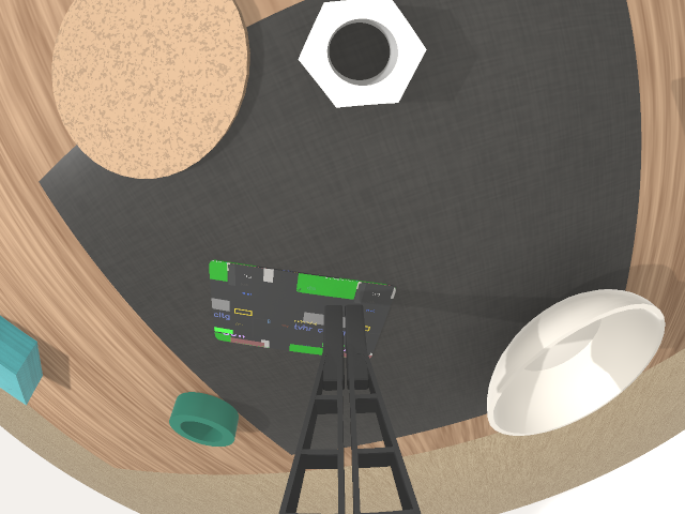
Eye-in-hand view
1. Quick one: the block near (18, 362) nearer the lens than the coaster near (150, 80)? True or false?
false
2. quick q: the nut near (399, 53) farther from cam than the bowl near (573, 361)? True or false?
false
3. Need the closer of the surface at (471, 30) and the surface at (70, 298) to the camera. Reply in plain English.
The surface at (471, 30) is closer.
